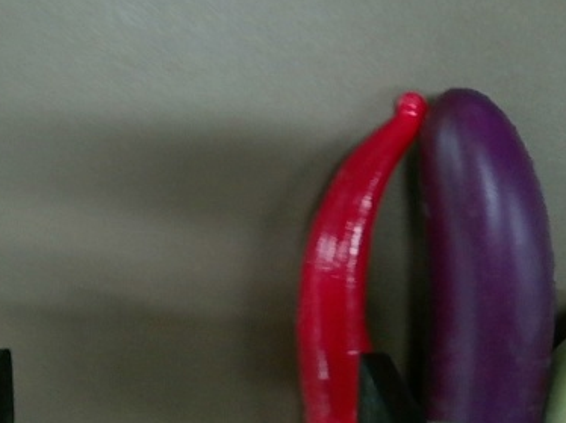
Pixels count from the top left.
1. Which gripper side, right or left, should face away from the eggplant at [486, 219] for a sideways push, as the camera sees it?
Left
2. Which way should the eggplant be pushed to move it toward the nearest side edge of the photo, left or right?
Right
